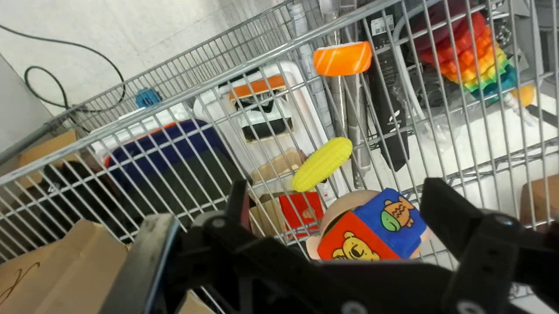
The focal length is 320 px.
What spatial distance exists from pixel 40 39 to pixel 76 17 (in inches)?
5.47

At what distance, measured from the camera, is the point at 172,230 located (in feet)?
0.360

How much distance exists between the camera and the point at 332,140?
38.8 centimetres

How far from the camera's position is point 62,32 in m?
0.961

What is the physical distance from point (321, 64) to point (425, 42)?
0.541m

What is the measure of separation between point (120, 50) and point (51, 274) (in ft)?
2.575

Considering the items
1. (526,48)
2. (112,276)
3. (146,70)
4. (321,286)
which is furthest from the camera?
(146,70)

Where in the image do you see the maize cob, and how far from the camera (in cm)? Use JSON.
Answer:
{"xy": [323, 164], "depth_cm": 38.6}

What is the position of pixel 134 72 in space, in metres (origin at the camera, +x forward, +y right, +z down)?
(1.027, -0.463, -0.275)

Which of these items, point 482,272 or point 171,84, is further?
point 171,84

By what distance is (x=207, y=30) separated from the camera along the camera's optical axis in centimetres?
97.3

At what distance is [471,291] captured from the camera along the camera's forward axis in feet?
0.244

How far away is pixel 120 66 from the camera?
1.015m

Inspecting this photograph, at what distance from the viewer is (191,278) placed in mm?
112

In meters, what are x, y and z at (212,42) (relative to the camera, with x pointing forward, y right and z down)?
(0.932, -0.193, -0.336)

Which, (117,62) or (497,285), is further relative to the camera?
(117,62)

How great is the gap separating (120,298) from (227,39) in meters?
0.928

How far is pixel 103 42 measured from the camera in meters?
0.981
